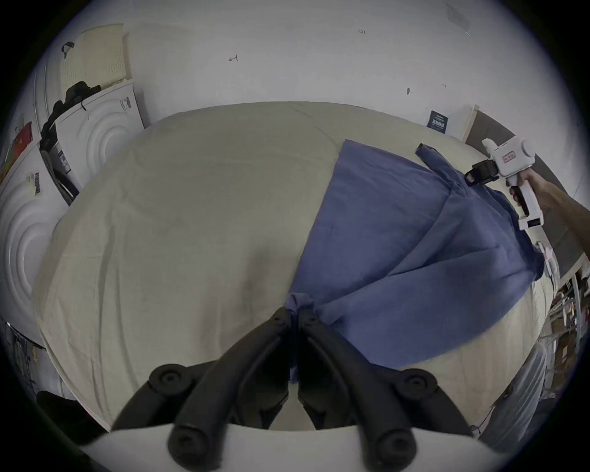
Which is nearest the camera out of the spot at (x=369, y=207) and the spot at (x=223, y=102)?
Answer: the spot at (x=369, y=207)
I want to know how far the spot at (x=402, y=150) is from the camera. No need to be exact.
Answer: around 34 cm
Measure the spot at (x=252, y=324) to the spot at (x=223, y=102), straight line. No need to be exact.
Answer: around 108 cm
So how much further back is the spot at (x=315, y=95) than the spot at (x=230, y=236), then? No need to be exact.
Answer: around 55 cm
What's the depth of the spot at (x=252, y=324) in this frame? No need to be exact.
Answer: around 13 cm
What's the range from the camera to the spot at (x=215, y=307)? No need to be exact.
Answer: around 13 cm
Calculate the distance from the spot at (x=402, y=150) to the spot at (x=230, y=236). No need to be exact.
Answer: around 43 cm
